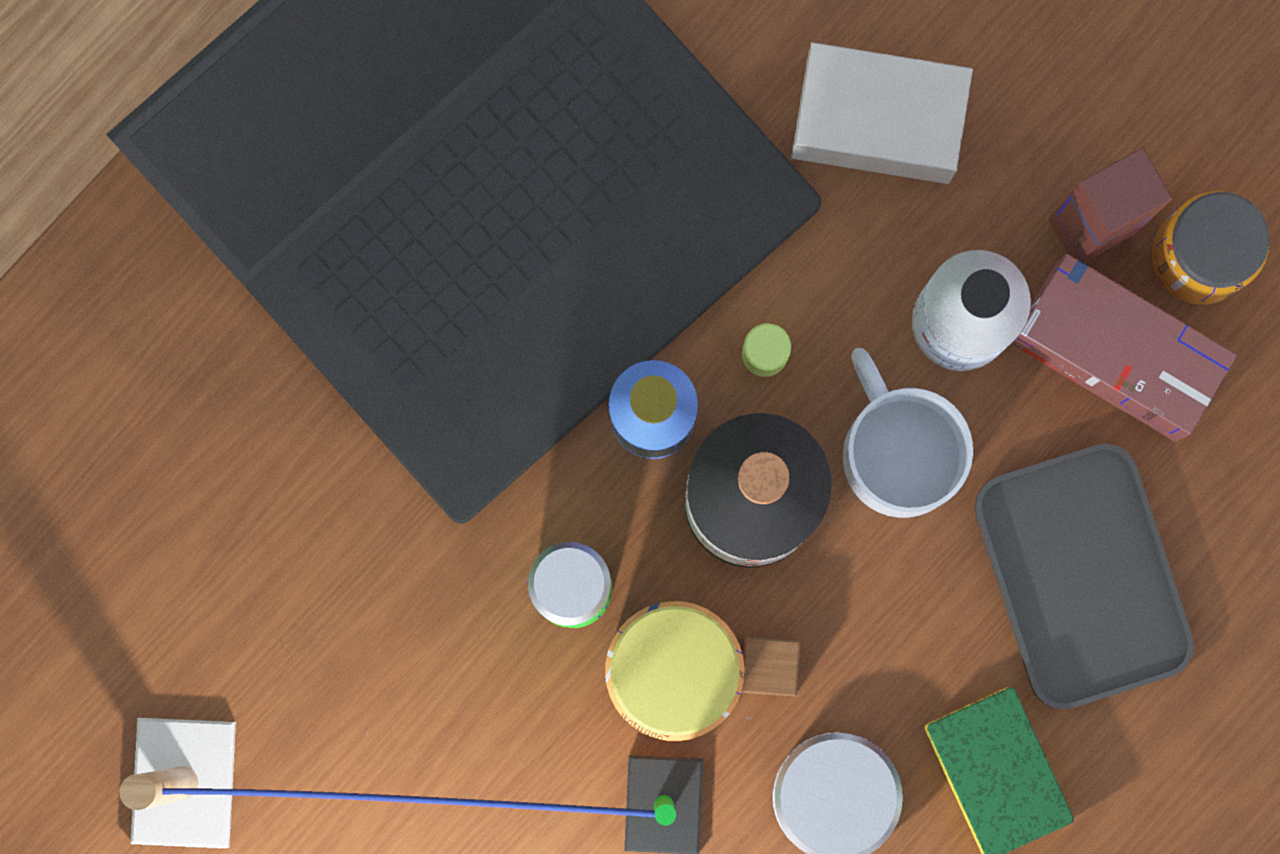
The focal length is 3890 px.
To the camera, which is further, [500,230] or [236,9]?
[236,9]

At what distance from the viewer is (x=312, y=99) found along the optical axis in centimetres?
253.8

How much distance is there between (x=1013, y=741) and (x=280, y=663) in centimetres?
49.3

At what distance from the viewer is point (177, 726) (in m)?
2.60

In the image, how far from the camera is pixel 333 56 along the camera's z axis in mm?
2523

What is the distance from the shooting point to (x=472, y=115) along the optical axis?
8.619 feet

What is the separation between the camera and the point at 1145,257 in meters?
2.63

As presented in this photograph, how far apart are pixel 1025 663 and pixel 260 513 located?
52.3cm

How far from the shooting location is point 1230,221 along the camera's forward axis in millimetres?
2532

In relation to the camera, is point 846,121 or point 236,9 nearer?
point 846,121

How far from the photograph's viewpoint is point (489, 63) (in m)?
2.62

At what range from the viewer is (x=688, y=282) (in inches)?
103.12

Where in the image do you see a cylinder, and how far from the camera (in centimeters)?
(766,350), 257.2 centimeters

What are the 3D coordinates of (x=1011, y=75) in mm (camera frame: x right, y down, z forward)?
(252, -239, 2640)

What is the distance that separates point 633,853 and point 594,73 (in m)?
0.53

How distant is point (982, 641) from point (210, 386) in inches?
21.57

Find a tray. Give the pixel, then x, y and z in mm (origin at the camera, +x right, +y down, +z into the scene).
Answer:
(1084, 576), at (299, 100, 2615)

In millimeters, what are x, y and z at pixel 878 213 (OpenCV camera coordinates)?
(162, -145, 2634)
